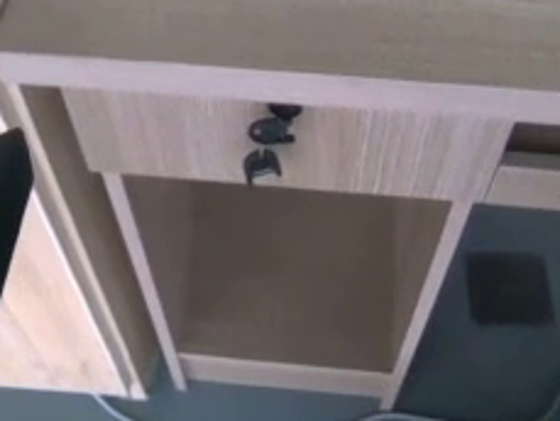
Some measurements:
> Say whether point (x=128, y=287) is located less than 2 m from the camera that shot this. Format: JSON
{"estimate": true}
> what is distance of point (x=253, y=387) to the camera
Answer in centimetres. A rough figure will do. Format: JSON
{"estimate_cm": 112}
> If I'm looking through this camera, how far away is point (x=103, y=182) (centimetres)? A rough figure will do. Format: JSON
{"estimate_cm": 71}
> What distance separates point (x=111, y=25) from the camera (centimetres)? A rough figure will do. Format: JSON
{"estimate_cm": 49}
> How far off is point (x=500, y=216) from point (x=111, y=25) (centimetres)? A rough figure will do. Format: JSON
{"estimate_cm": 90}
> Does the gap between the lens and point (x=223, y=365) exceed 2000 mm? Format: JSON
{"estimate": false}
